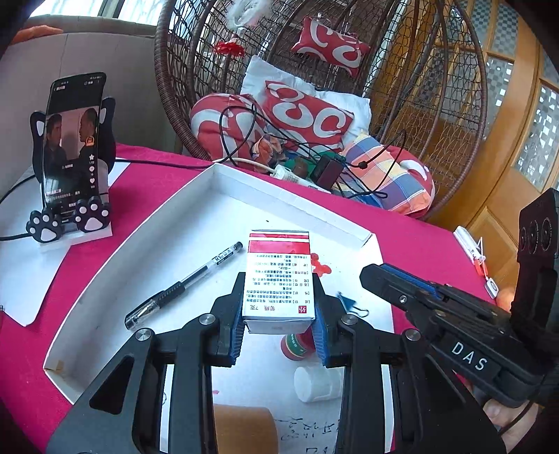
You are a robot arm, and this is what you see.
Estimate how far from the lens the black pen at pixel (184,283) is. roughly 0.174 m
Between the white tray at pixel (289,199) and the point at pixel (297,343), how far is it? roughly 0.191 m
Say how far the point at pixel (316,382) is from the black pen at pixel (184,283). roughly 0.135 m
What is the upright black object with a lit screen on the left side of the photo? A smartphone
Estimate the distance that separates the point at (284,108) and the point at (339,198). roughly 0.442 m
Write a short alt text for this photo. A black gripper holds a small red and white box above a white tray on a pink cloth.
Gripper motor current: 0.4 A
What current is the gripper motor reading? 0.4 A
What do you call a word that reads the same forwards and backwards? A palindrome
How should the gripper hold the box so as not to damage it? Gently, without squeezing hard enough to crush it
